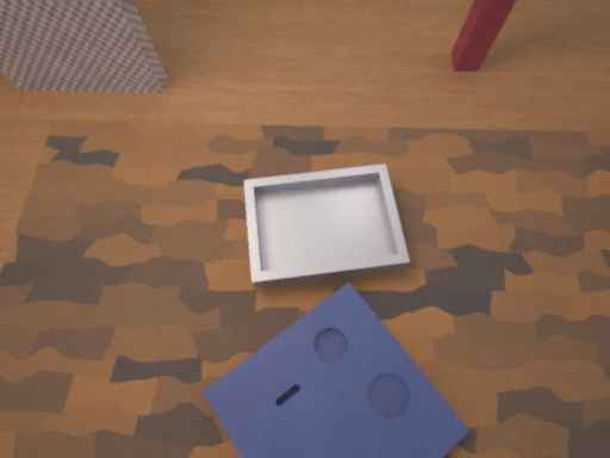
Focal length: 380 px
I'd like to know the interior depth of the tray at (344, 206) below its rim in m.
0.015
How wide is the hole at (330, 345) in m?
0.028
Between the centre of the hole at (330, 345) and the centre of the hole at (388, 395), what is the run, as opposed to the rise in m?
0.061
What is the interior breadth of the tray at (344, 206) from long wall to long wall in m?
0.086
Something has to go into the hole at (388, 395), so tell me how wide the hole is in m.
0.034
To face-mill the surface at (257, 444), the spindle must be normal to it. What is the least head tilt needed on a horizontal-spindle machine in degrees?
90
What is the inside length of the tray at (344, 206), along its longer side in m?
0.124
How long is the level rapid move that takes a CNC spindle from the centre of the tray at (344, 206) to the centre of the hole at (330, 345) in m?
0.112
